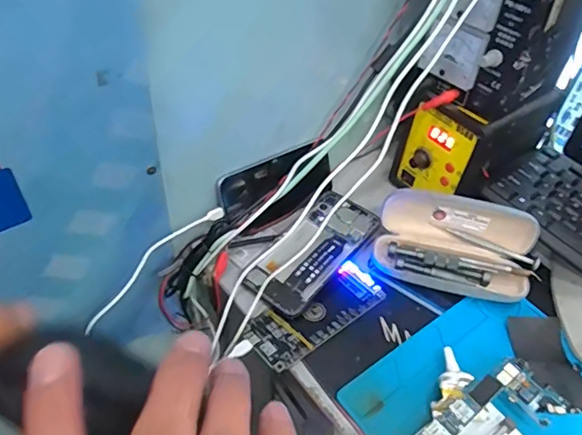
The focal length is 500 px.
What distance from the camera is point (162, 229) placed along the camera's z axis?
1.630 feet

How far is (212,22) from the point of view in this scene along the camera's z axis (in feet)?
1.378

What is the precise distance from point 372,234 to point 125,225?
0.847 ft

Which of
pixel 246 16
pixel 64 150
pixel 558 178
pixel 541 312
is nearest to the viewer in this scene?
pixel 64 150

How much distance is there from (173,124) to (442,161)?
294 mm

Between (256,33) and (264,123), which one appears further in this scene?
(264,123)

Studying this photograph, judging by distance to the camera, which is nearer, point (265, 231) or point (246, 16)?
point (246, 16)

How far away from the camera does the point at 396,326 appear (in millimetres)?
487

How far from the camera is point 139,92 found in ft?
1.330

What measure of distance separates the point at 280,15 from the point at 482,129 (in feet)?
0.752

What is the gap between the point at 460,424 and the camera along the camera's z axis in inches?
15.93

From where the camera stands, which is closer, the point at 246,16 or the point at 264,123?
the point at 246,16

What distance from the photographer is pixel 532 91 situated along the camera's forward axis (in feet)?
1.709

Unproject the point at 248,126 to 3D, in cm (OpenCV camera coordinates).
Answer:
(-4.3, -9.4, 50.9)

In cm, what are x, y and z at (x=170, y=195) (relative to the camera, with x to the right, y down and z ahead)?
(-11.8, -2.1, 48.5)

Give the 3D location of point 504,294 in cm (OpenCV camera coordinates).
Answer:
(21.8, 7.9, 50.5)

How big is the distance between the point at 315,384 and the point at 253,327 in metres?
0.079

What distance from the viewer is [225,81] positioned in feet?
1.526

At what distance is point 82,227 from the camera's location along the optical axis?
1.443 ft

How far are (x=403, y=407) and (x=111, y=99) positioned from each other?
0.353 meters

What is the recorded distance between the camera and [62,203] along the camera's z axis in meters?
0.415

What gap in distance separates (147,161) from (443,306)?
0.322m

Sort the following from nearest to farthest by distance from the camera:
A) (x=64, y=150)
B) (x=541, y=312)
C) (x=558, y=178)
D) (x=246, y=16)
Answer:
1. (x=64, y=150)
2. (x=246, y=16)
3. (x=541, y=312)
4. (x=558, y=178)
